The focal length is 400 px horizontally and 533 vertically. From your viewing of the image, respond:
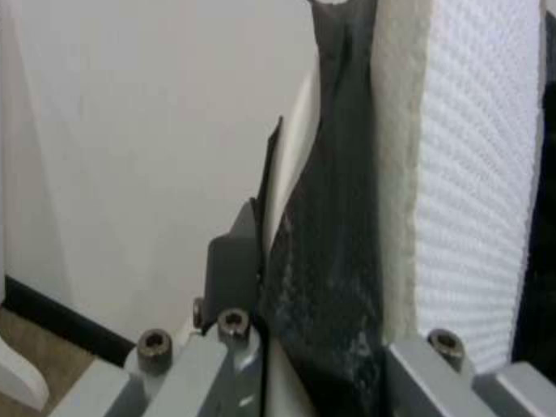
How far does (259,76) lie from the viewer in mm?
473

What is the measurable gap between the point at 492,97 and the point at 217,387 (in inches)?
4.19

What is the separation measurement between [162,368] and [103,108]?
0.481 m

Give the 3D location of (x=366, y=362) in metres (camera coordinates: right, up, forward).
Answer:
(0.020, -0.026, 0.091)

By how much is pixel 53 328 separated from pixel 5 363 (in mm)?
115

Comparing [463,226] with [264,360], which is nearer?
[264,360]

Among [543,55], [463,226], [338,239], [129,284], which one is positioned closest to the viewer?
[338,239]

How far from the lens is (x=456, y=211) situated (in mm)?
121

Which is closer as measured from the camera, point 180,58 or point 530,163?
point 530,163

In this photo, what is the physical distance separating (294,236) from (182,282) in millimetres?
530

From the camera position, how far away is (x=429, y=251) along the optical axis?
10.9cm

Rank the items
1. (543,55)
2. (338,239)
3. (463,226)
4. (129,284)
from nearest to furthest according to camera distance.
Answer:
(338,239) < (463,226) < (543,55) < (129,284)

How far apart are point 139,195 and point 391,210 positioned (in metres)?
0.499

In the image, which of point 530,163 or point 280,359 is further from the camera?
point 530,163

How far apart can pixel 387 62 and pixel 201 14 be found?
0.392m

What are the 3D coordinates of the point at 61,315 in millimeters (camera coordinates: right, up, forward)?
(-376, -139, 651)

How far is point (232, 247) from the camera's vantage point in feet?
0.377

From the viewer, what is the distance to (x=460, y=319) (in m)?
0.130

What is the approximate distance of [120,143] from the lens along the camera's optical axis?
522 millimetres

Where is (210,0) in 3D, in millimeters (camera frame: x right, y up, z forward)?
(-76, 174, 447)

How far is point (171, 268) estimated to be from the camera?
1.943 ft

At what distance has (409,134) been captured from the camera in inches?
3.98

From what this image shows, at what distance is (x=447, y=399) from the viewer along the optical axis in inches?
3.01
